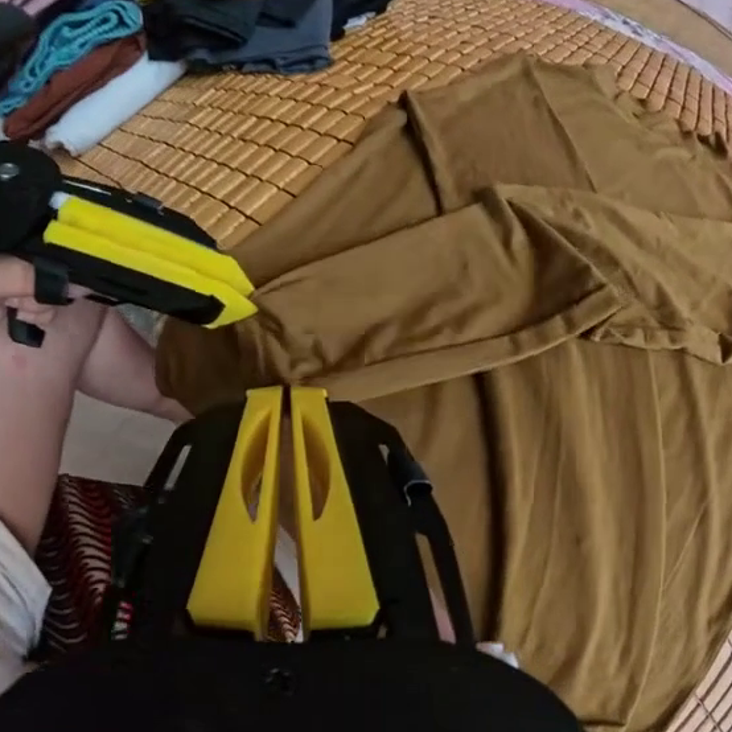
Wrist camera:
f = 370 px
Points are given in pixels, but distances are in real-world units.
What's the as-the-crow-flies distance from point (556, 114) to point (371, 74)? I'd say 0.240 meters.
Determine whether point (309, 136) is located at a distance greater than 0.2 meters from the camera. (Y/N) Y
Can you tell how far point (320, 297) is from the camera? 0.274 meters from the camera.
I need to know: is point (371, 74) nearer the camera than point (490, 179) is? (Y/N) N
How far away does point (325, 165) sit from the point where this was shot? I'd say 0.345 meters.
